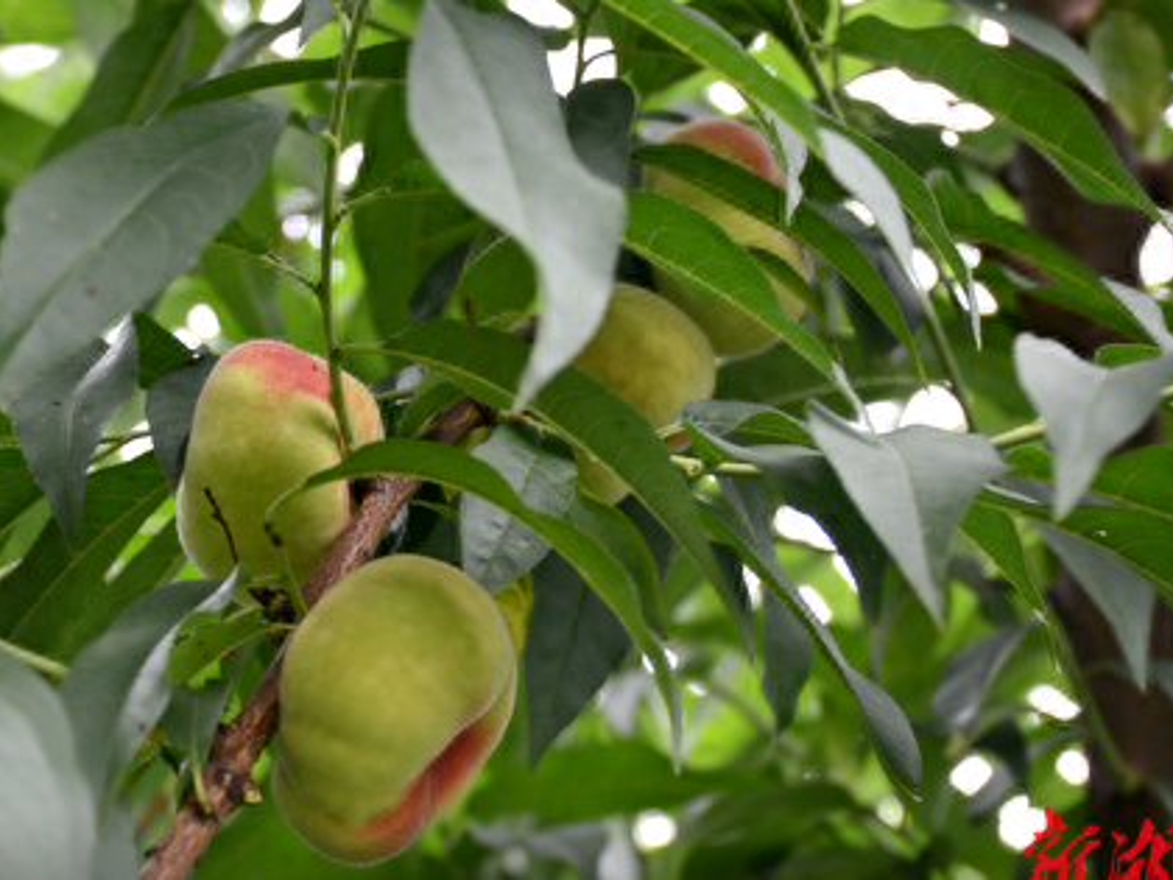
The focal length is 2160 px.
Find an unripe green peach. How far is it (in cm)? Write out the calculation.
Pixel: (389, 705)
Endpoints: (328, 856), (448, 565)
Apparent size = √((448 − 328)² + (856 − 565)²) = 315 px
True size ≈ 6.9 cm
Depth = focal length × true size / apparent size = 2160 × 6.9 / 315 = 47.3 cm
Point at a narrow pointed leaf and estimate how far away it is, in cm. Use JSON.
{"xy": [113, 236], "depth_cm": 41.4}
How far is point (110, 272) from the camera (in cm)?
40.5
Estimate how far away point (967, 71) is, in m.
0.589
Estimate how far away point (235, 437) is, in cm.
51.4
